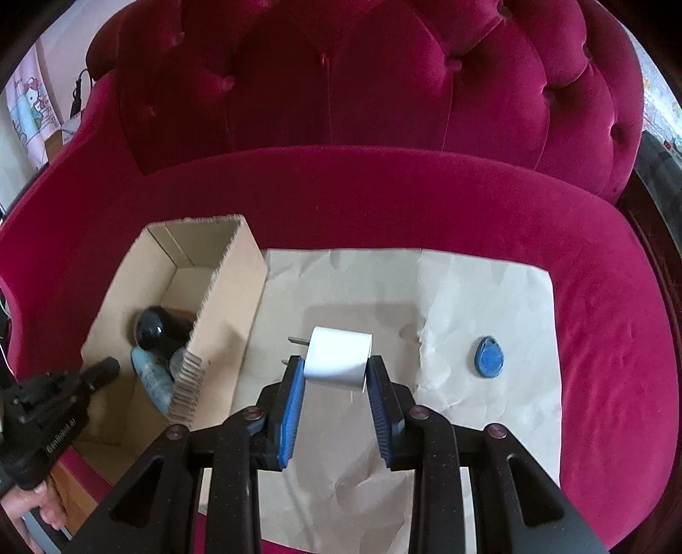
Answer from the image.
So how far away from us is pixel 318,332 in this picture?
~12.2cm.
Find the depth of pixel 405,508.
~12.8cm.
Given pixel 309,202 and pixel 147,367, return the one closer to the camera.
Pixel 147,367.
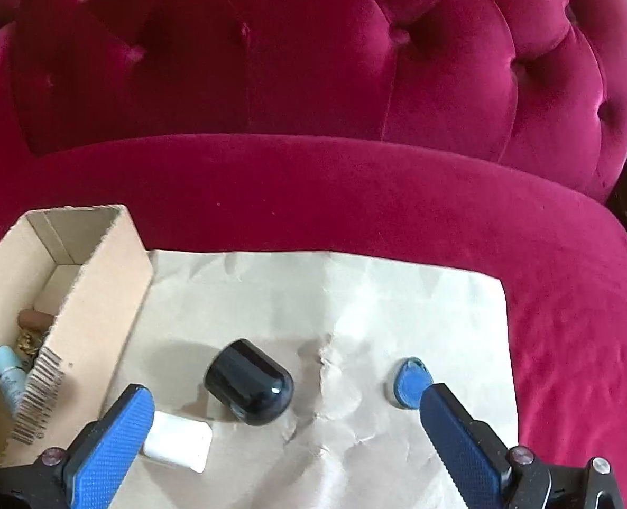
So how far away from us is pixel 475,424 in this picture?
~7.8cm.
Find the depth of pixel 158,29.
~32.6cm.
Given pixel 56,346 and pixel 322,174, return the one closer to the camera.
Pixel 56,346.
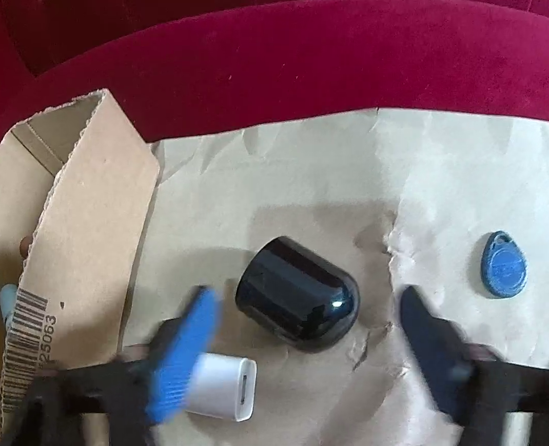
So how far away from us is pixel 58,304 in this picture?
~10.6cm.
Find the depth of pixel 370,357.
~12.2cm.
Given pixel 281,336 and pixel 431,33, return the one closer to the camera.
Pixel 281,336.
